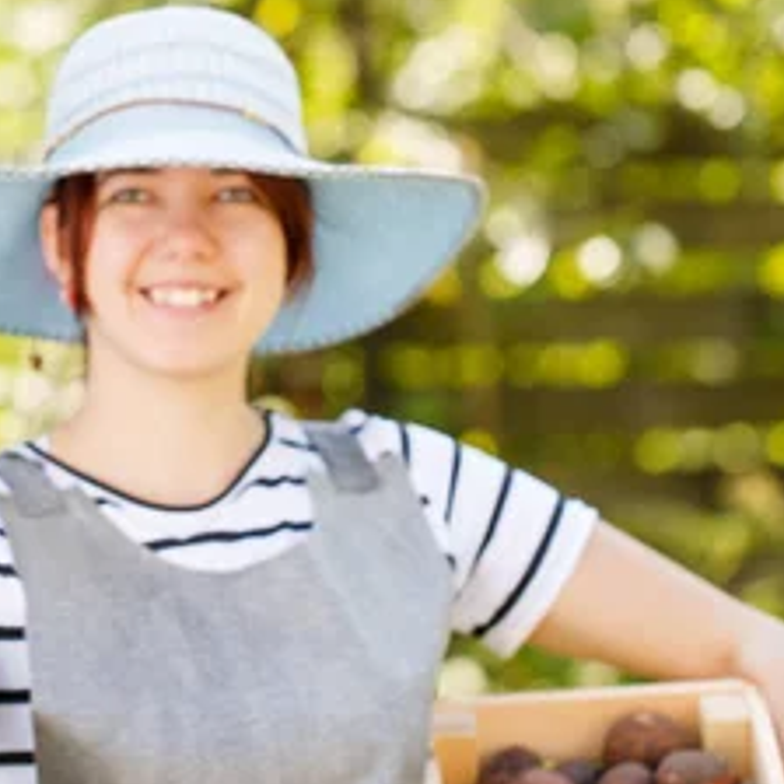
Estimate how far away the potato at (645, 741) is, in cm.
212.7
